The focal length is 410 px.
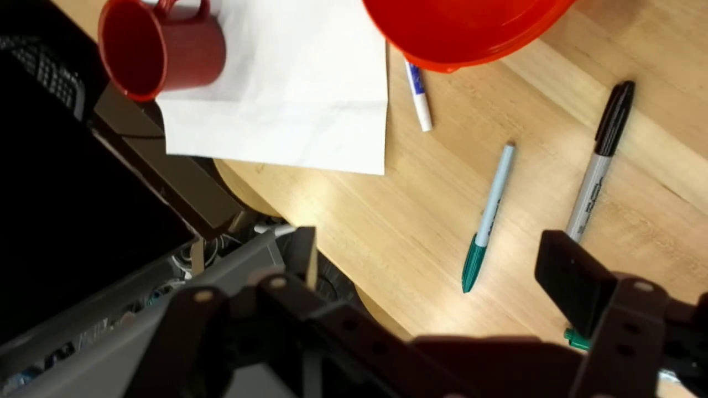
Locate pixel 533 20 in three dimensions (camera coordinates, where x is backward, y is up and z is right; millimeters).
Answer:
(-267, 118, 118)

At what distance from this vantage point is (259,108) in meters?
0.417

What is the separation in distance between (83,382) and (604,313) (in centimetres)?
113.5

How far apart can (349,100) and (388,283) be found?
0.613 ft

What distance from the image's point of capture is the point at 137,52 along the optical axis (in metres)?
0.404

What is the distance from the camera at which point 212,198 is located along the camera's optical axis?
179.1 centimetres

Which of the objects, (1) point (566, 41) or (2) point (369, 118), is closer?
(1) point (566, 41)

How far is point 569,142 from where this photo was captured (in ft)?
0.988

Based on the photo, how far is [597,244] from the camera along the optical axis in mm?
315

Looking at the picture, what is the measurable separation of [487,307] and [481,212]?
0.092m

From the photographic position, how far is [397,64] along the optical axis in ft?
1.114

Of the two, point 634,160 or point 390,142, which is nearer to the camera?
point 634,160

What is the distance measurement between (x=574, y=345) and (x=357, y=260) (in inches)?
8.22

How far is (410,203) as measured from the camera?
0.376 m

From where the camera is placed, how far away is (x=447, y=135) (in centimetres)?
33.9

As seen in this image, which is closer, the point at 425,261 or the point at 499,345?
the point at 499,345

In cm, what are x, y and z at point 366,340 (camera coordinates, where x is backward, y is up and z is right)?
(-8.5, -3.0, 0.3)

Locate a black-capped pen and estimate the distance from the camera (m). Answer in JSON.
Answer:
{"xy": [599, 166], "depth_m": 0.286}
